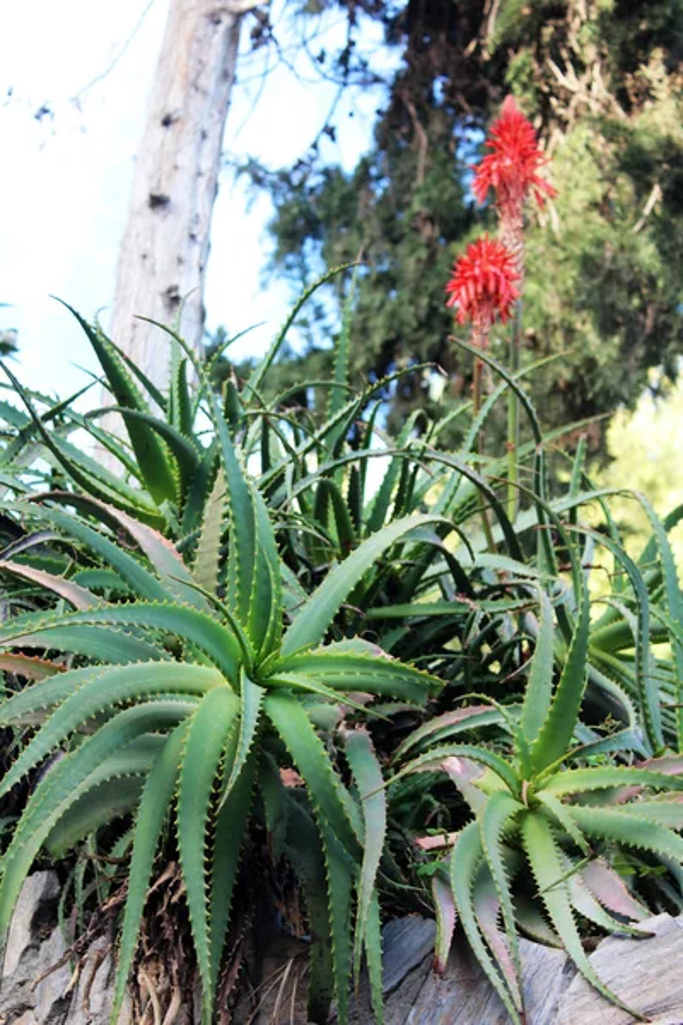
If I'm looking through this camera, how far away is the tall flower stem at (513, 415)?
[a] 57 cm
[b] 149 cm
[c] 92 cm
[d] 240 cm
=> d
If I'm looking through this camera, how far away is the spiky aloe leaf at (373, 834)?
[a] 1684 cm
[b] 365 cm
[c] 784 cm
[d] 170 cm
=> d
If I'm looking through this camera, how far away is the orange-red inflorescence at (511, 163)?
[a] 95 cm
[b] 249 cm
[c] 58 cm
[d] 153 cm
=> b
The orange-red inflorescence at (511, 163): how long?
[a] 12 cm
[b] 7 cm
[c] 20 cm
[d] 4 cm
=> c
